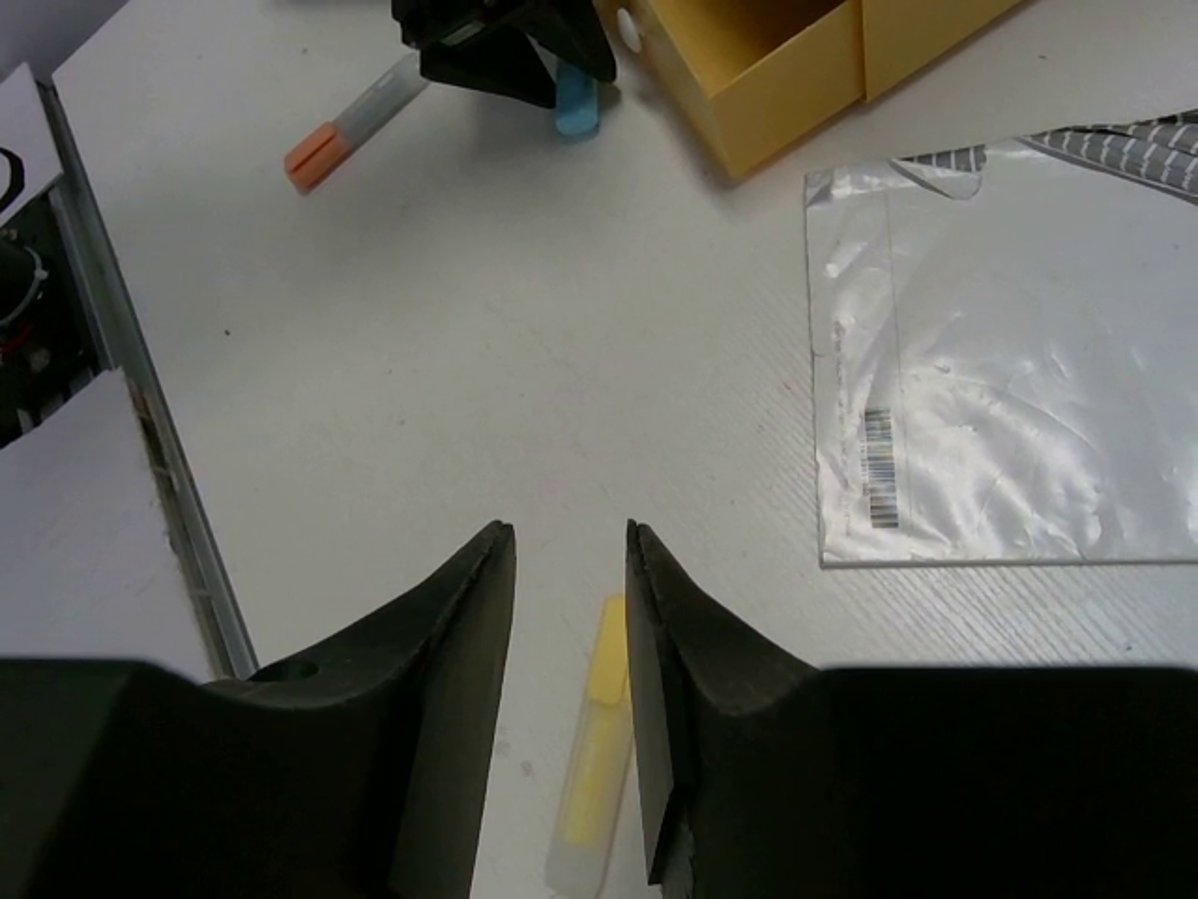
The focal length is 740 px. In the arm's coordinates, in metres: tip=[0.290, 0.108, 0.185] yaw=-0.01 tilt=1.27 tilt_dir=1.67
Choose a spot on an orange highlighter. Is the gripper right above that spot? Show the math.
Orange highlighter: at (330, 145)
Spot straight below the gripper: (726, 641)
Offset right in the image ≈ -0.240 m
Offset up in the image ≈ 0.324 m
Image right, in the arm's axes = (cos(yaw), sin(yaw)) = (cos(-0.01), sin(-0.01)) = (1.000, -0.010)
Image up, in the arm's axes = (-sin(yaw), cos(yaw)) = (0.010, 1.000)
Move = offset right × image right + offset up × image up = -0.240 × (1.000, -0.010) + 0.324 × (0.010, 1.000) = (-0.237, 0.326) m
Goal = tip + move = (0.290, 0.108) + (-0.237, 0.326) = (0.053, 0.434) m
Length of the move = √((-0.237)² + 0.326²) = 0.403 m
Lined up (within 0.02 m)? 0.403 ≥ 0.02, so no
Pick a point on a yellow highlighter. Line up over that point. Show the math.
Yellow highlighter: at (592, 791)
Spot straight below the gripper: (726, 641)
Offset right in the image ≈ -0.056 m
Offset up in the image ≈ -0.059 m
Image right, in the arm's axes = (cos(yaw), sin(yaw)) = (cos(-0.01), sin(-0.01)) = (1.000, -0.010)
Image up, in the arm's axes = (-sin(yaw), cos(yaw)) = (0.010, 1.000)
Move = offset right × image right + offset up × image up = -0.056 × (1.000, -0.010) + (-0.059) × (0.010, 1.000) = (-0.057, -0.058) m
Goal = tip + move = (0.290, 0.108) + (-0.057, -0.058) = (0.233, 0.050) m
Length of the move = √((-0.057)² + (-0.058)²) = 0.081 m
Lined up before the move (within 0.02 m)? 0.081 ≥ 0.02, so no
